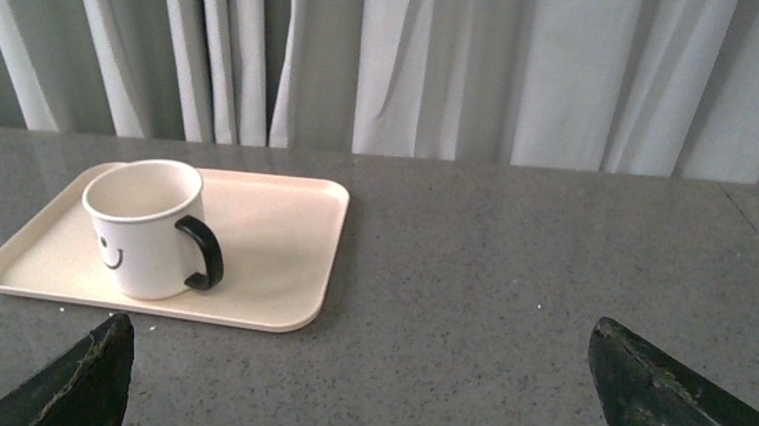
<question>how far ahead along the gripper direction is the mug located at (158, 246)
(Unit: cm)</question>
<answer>28.1</answer>
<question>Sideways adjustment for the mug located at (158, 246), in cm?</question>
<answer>left: 13.3</answer>
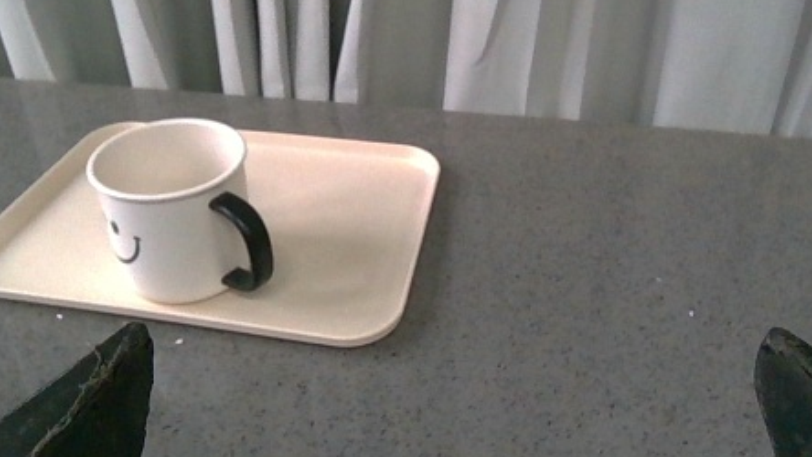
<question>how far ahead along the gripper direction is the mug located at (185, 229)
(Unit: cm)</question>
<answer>28.1</answer>
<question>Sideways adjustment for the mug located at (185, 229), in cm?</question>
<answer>left: 13.2</answer>
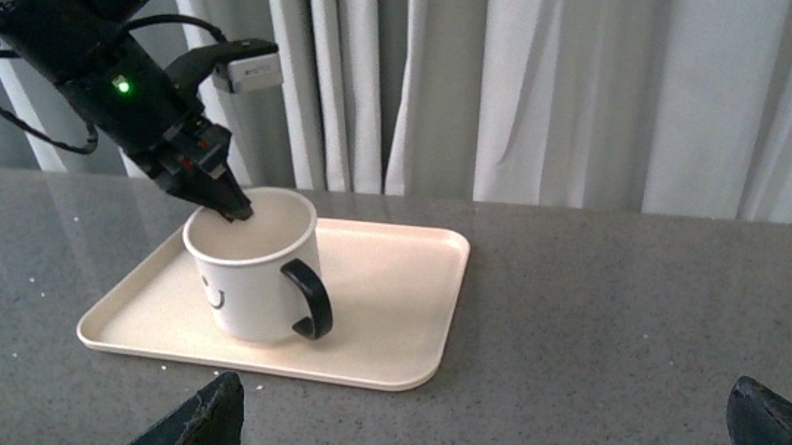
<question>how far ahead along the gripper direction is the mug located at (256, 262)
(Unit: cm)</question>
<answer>27.4</answer>
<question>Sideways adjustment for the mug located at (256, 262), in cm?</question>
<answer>left: 13.5</answer>
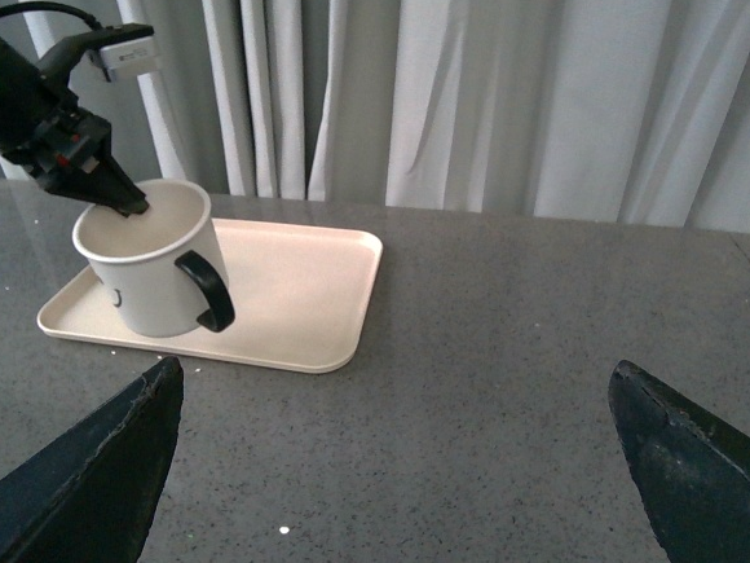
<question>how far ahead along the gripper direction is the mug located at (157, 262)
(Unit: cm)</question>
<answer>25.8</answer>
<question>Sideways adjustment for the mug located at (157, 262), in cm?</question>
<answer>left: 15.8</answer>
